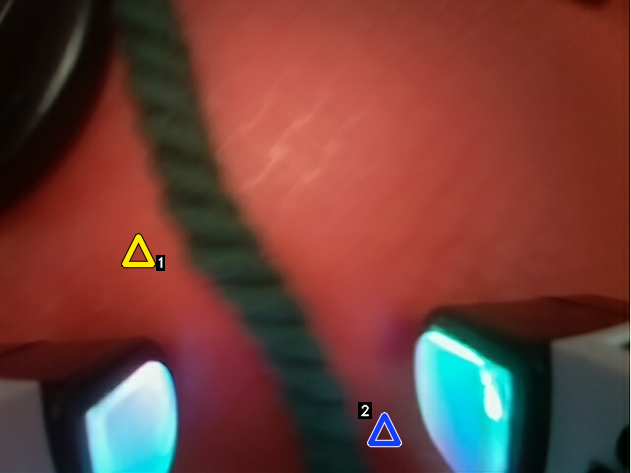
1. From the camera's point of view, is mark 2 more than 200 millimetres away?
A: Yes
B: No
B
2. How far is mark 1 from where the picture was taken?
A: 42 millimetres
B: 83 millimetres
B
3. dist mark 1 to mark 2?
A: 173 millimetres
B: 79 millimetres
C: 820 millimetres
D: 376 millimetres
B
